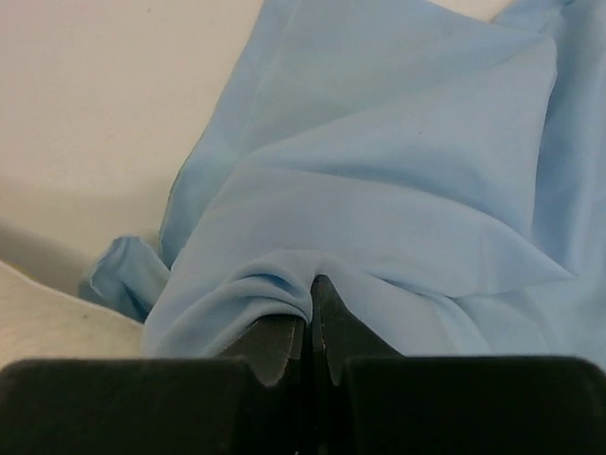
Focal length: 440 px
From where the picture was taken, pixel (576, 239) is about 282 millimetres away.
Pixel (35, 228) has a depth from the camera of 358 millimetres.
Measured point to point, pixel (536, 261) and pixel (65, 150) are 363 millimetres apart.
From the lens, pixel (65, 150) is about 351 millimetres away.
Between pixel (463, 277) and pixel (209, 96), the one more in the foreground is pixel (463, 277).
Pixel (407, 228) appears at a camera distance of 265 millimetres.
